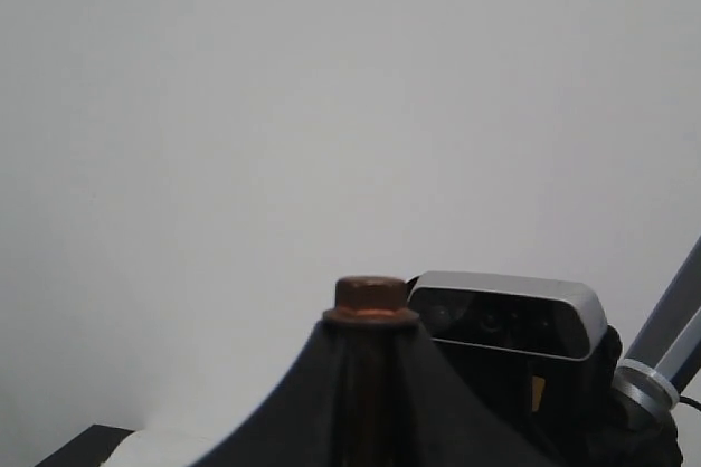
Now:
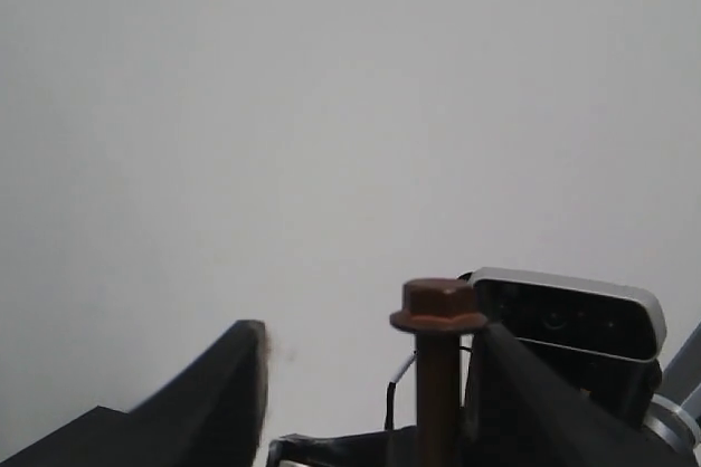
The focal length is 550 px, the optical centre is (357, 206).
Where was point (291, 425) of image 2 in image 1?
hidden
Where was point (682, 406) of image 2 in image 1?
[656, 368]
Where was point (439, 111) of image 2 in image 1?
[401, 99]
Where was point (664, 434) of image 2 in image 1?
[640, 399]
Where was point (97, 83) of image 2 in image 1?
[52, 103]
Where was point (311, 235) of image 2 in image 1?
[286, 235]
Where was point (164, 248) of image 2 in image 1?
[139, 264]
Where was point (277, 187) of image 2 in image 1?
[247, 191]
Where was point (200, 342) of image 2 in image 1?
[186, 354]
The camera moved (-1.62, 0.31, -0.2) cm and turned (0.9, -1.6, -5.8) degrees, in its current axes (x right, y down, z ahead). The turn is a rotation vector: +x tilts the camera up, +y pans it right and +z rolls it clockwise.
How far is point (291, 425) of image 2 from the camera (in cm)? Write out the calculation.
In image 1: hidden, so can't triangulate
Depth by eye ≈ 75.8 cm
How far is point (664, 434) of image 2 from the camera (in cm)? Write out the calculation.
In image 1: (640, 399)
Lens distortion: small
With the camera's turn undone = (640, 399) rotated by (-0.9, 1.6, 5.8) degrees = (640, 441)
Shift in x = 640 - 664 = -24 px
Pixels from centre = 640 - 357 = 283 px
Depth = (focal length * move right - pixels from centre * move ahead) / shift = (550 * (-1.62) - 283 * (-0.2)) / (-24) = (-891 - (-56.6)) / (-24) = -834.4 / (-24) = 34.8 cm
